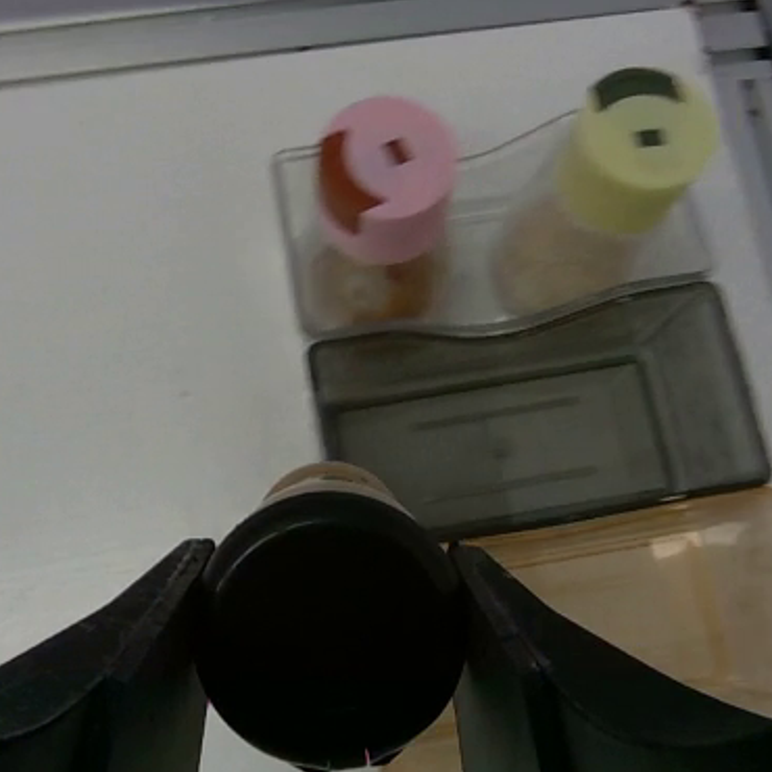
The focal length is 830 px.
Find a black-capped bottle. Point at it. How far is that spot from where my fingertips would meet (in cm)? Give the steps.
Where the fingertips would meet: pixel (328, 558), depth ≈ 14.9 cm
Black-capped bottle: pixel (328, 666), depth ≈ 11.7 cm
Forward = object depth − fingertip depth = 11.7 − 14.9 = -3.2 cm
Right of the fingertips ≈ 0.0 cm
Down from the fingertips ≈ 1.1 cm
Straight-line distance = √(forward² + right² + down²) = √((-3.2)² + 0.0² + 1.1²) = 3.4 cm
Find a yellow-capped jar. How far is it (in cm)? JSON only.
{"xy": [645, 145], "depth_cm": 26.8}
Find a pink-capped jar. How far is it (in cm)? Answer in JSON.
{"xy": [389, 165], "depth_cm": 26.6}
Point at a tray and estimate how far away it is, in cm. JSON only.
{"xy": [535, 422], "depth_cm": 36.1}
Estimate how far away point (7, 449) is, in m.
0.357
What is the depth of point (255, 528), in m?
0.118
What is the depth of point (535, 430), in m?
0.361
